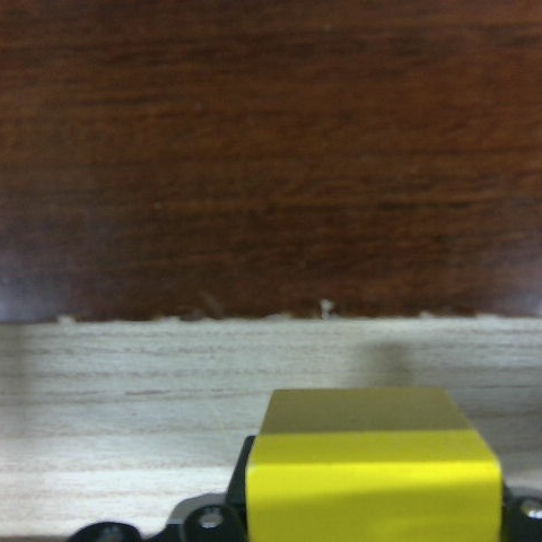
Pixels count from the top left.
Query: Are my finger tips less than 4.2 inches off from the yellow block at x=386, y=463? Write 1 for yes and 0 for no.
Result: 1
